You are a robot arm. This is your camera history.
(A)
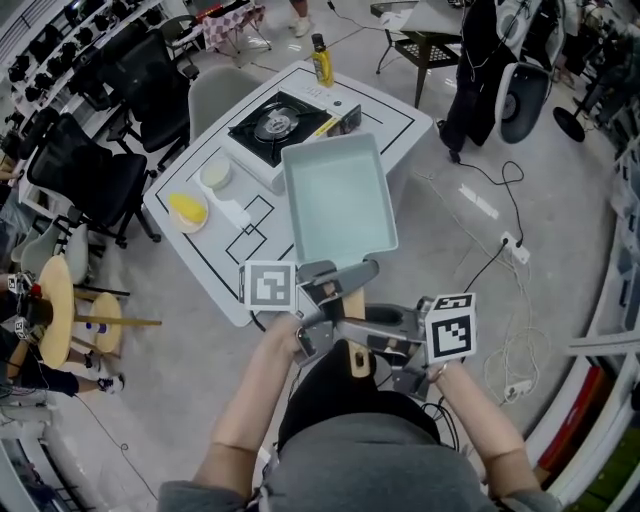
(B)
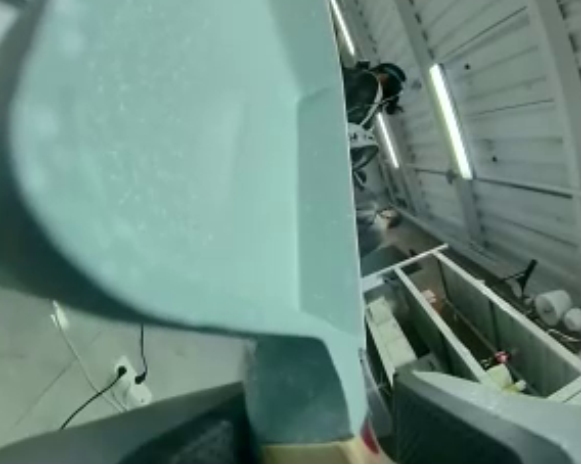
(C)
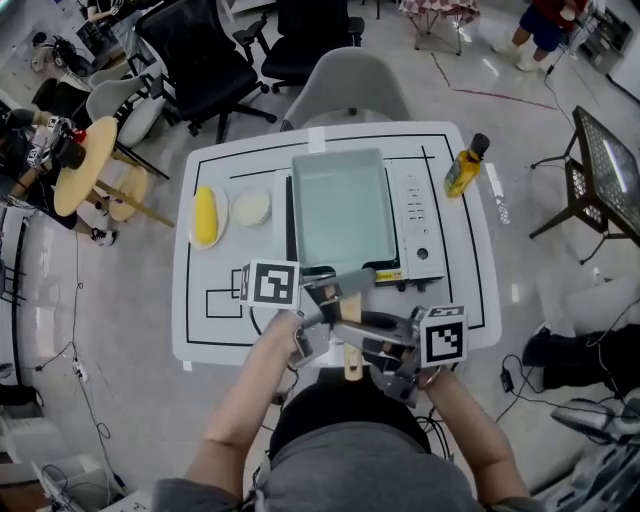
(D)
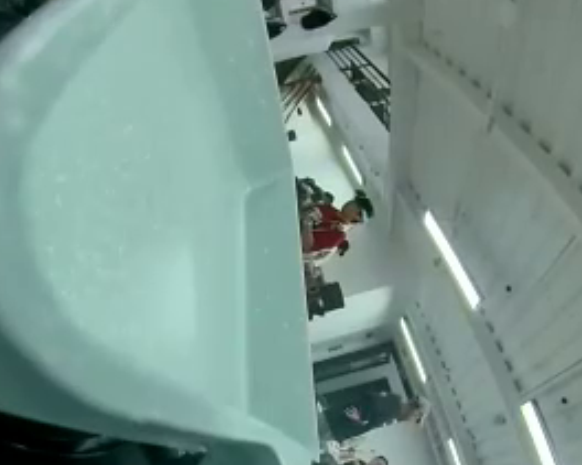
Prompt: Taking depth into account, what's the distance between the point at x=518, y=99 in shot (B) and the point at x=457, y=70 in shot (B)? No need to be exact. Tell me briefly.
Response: Roughly 0.9 m in a straight line.

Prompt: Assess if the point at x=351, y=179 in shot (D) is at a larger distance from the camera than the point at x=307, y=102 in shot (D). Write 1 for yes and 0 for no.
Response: 0

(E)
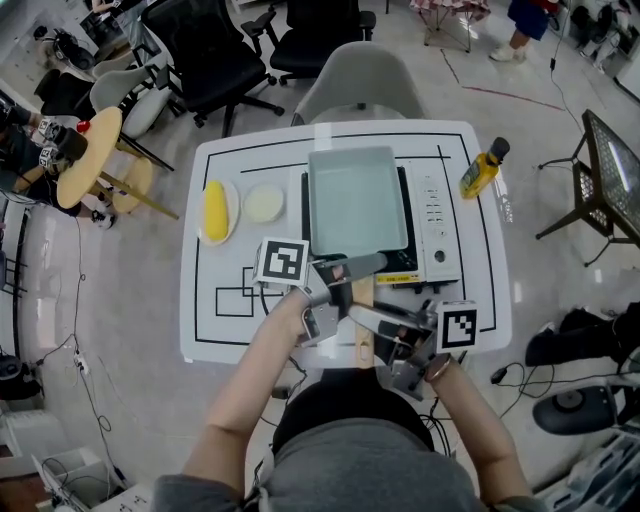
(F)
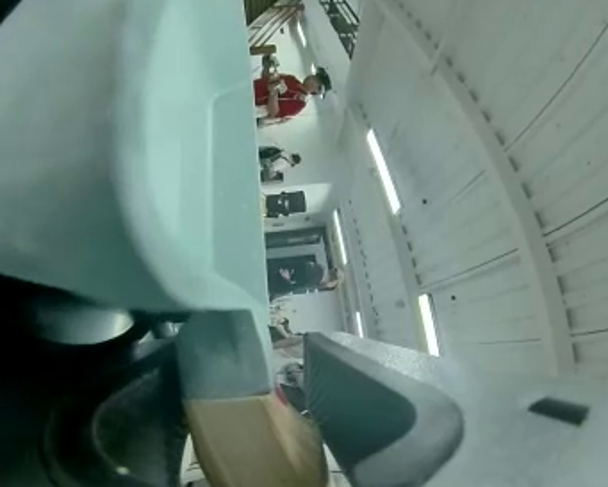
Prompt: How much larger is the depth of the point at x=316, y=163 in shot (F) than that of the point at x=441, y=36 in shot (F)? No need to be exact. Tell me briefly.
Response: Approximately 2.2 m.

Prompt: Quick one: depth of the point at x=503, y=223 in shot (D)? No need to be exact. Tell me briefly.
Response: Depth: 2.8 m.

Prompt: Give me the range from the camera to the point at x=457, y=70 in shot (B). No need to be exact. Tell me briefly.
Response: Roughly 2.7 m from the viewpoint.

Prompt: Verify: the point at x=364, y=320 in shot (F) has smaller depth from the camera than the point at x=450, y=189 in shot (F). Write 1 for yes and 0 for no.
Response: 0

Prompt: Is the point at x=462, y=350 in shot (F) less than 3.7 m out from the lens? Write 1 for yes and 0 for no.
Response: 1

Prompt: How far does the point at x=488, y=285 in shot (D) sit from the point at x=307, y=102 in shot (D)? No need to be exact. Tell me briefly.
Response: Estimated: 4.2 m.

